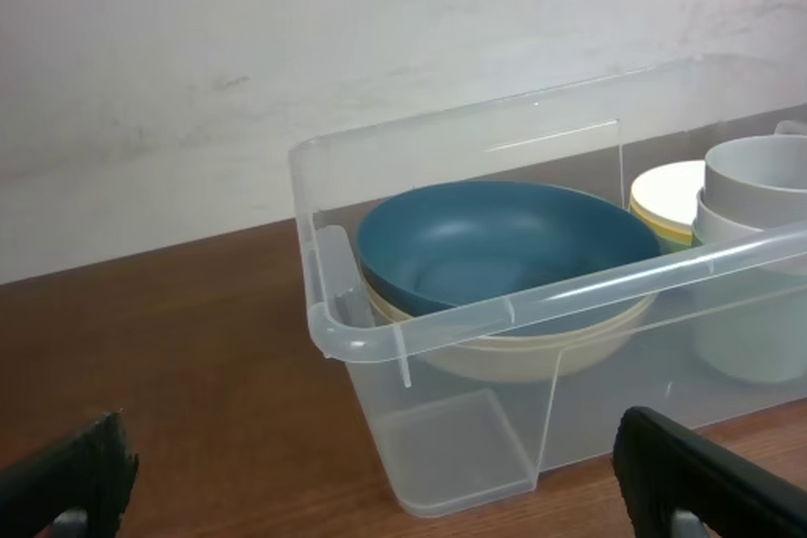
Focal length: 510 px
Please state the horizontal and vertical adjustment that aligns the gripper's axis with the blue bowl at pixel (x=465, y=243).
Shift 2.8 inches right and 4.1 inches down.

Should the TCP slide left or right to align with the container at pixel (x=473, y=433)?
It's right for the container at pixel (x=473, y=433).

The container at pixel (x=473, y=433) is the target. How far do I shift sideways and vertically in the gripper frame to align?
The gripper should go 1.7 inches right and 4.1 inches down.

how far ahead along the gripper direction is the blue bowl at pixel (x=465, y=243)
12.5 inches along the approach axis.

